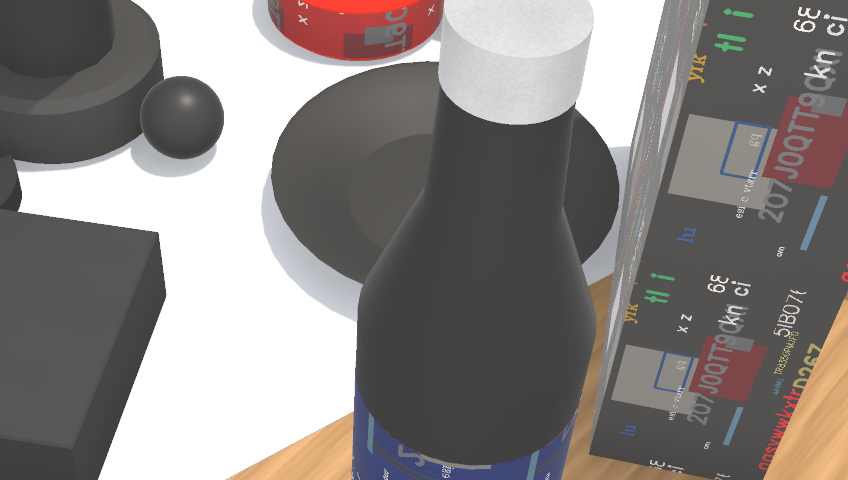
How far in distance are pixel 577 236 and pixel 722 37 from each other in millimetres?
197

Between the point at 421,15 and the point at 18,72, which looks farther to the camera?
the point at 421,15

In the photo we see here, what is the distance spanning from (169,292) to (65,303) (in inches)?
2.37

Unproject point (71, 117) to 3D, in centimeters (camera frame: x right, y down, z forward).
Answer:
(-14.3, -5.0, 52.9)

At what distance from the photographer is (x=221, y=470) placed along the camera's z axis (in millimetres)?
451

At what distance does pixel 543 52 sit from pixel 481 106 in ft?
0.06

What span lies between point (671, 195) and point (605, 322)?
0.15 meters

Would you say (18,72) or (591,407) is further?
(18,72)

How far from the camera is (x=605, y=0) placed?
65.4cm

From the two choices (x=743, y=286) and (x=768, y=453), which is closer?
(x=743, y=286)

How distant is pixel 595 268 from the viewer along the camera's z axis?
1.729ft

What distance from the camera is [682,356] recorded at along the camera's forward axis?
1.366 ft

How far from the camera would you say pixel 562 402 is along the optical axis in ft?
1.04

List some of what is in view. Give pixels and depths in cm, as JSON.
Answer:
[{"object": "ball", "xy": [182, 117], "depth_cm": 53.1}]

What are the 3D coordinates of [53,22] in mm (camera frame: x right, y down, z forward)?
(-147, -86, 516)

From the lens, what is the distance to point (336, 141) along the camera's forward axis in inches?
21.81

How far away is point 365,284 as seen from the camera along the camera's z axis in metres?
0.33

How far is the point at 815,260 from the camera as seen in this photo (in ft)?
1.23
